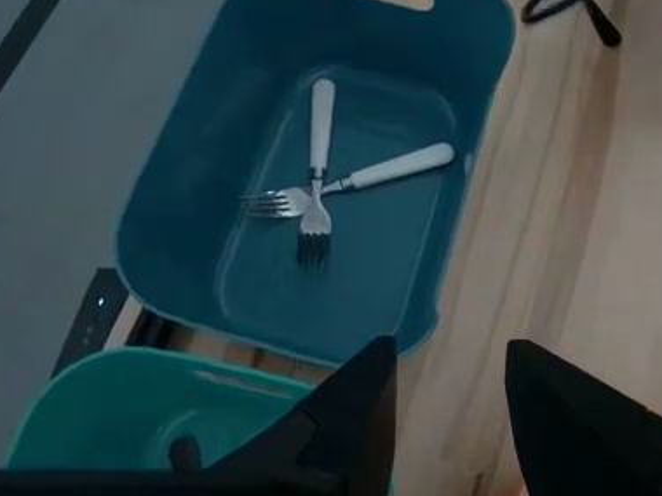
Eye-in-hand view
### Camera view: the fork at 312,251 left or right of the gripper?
left

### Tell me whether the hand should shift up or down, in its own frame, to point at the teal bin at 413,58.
up

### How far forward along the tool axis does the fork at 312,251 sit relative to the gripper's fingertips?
about 30.9 centimeters

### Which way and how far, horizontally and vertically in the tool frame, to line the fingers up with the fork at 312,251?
left: 8.6 centimeters, down: 7.5 centimeters

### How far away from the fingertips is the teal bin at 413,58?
about 39.8 centimeters

